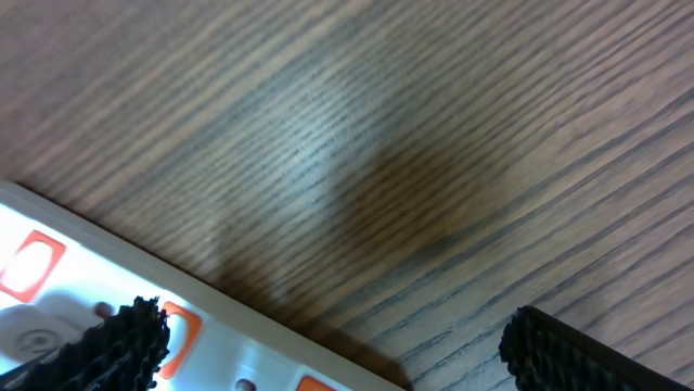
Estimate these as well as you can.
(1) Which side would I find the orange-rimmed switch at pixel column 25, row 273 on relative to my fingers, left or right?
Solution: Left for the orange-rimmed switch at pixel column 25, row 273.
